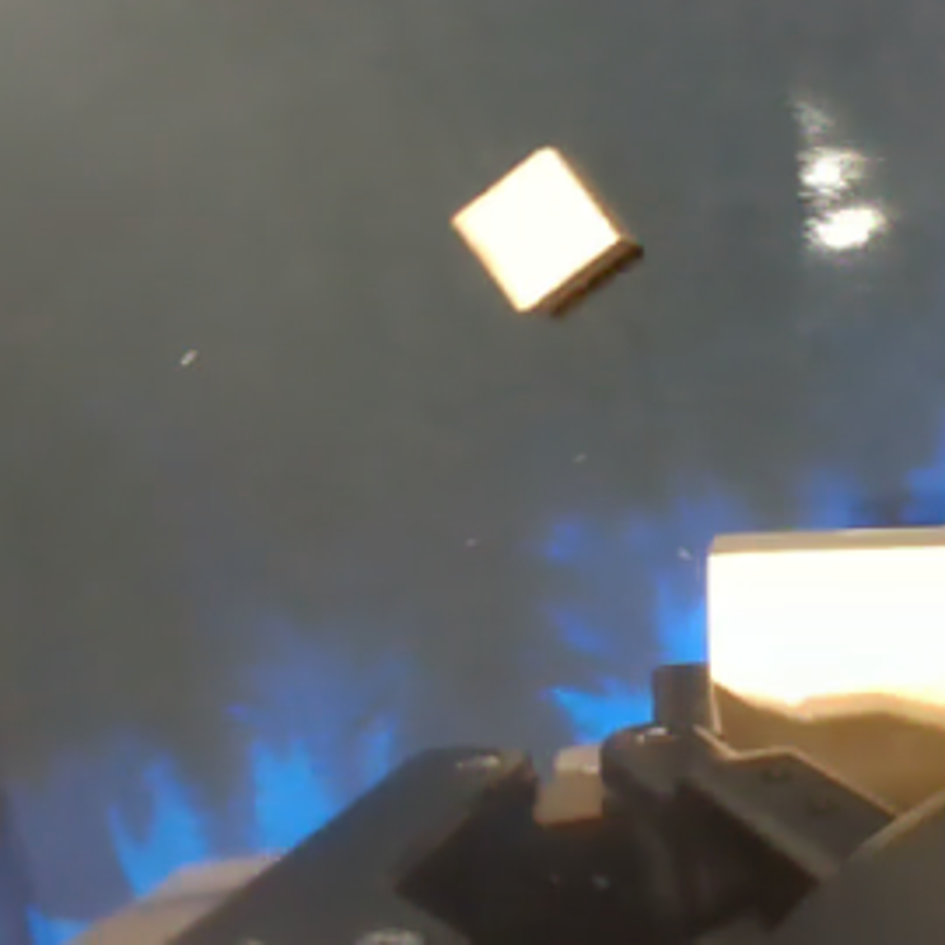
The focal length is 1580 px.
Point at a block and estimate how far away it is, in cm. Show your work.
Pixel: (540, 232)
Edges: (501, 183), (583, 288)
Size in pixels = √((583 − 501)² + (288 − 183)²) = 133 px
Actual size ≈ 3.3 cm
Distance = focal length × actual size / size in pixels = 1580 × 3.3 / 133 = 39.2 cm
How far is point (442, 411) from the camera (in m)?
0.427
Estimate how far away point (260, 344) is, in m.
0.436
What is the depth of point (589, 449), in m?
0.420
